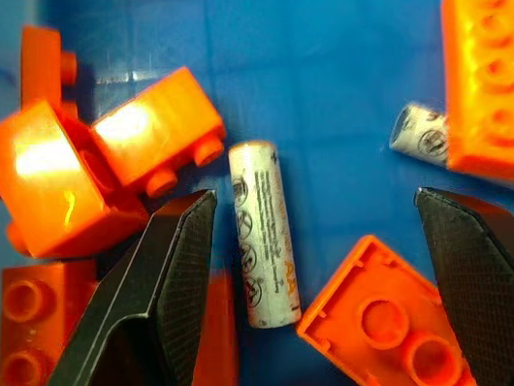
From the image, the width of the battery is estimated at 14 millimetres.
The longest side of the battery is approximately 50 millimetres.
